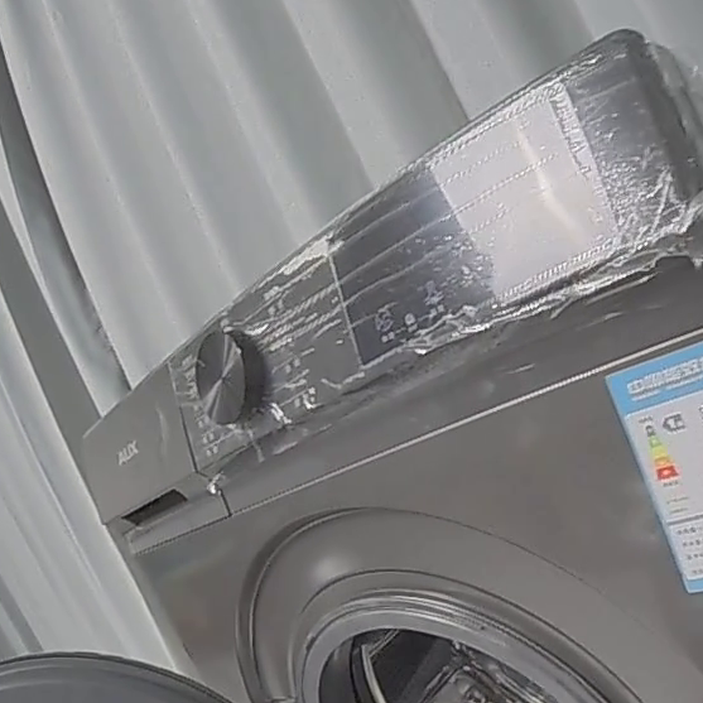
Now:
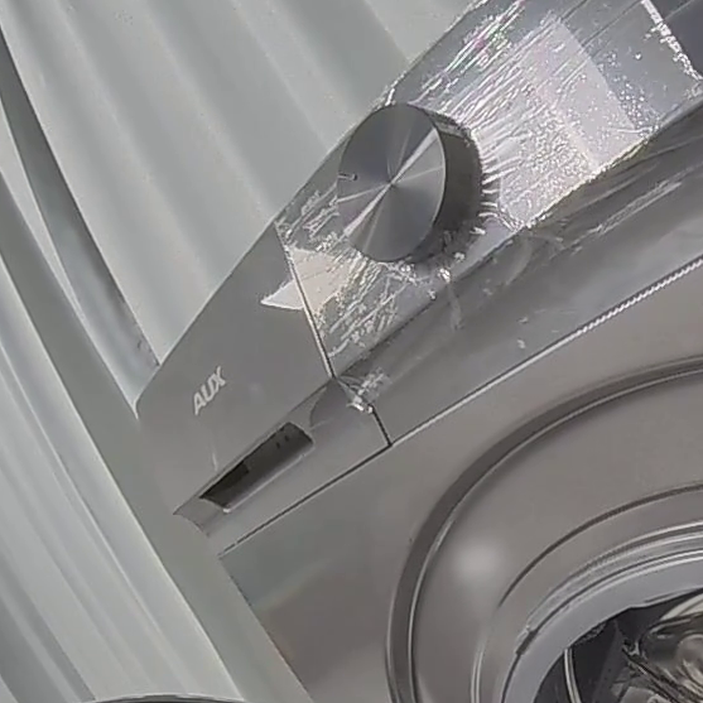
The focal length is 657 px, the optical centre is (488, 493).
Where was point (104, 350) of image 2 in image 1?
[67, 334]
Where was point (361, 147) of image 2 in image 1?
[207, 346]
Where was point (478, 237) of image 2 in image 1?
[271, 415]
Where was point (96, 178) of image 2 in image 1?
[70, 176]
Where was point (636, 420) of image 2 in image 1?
[360, 529]
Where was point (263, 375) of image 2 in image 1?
[159, 456]
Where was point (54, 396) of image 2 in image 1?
[19, 369]
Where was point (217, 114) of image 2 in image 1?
[180, 141]
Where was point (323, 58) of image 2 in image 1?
[271, 111]
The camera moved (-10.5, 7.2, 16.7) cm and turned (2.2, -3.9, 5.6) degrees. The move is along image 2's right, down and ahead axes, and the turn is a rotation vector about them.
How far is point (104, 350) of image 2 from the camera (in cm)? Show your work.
In image 1: (67, 334)
Lens distortion: too large to triangulate
Estimated depth ≈ 119.9 cm
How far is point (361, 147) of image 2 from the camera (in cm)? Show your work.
In image 1: (207, 346)
Lens distortion: too large to triangulate
Estimated depth ≈ 23.1 cm
